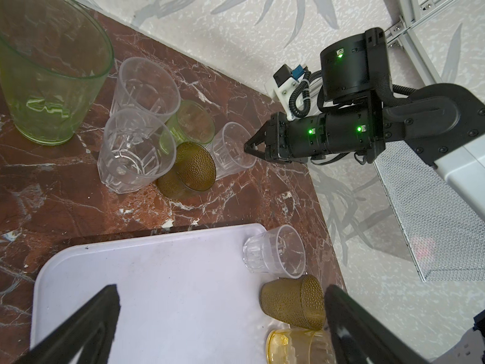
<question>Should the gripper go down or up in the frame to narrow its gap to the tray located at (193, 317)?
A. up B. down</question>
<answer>B</answer>
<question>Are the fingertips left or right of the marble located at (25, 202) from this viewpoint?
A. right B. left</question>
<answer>A</answer>
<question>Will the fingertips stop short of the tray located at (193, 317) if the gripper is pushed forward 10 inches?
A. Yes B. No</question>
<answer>B</answer>
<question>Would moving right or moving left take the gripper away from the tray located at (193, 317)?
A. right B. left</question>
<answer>A</answer>
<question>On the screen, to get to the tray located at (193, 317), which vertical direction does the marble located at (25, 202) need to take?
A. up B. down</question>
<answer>B</answer>
